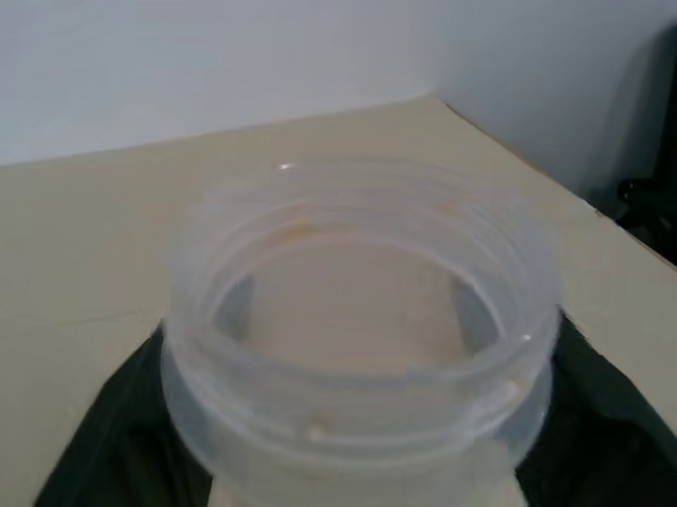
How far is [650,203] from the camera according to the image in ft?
2.717

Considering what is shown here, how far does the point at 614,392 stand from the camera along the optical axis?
0.219 feet

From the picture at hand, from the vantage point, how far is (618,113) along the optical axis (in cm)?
80.2

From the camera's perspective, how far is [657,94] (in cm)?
80.5

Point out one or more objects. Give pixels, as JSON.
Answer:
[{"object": "clear flask", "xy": [360, 339]}]

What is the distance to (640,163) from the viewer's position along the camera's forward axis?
34.27 inches

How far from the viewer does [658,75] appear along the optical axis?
0.792 meters

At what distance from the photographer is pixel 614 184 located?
88.1 centimetres

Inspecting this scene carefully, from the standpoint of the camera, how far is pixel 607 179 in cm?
86.9
